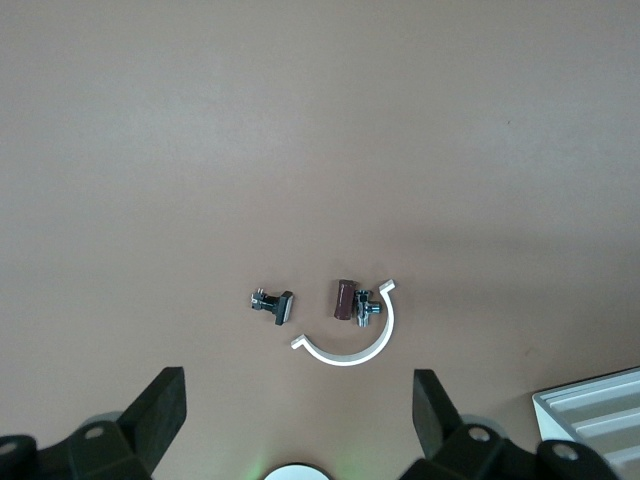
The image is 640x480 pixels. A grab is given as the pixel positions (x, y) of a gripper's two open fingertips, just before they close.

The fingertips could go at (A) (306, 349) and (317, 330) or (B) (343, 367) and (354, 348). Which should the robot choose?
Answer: B

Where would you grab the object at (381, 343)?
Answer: [[348, 343], [377, 362]]

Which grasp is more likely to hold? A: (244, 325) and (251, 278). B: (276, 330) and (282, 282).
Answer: B

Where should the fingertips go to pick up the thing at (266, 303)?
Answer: [[274, 330], [282, 281]]

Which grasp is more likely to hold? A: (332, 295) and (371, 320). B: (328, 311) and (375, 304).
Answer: A

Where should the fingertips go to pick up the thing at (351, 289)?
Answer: [[350, 327], [364, 280]]

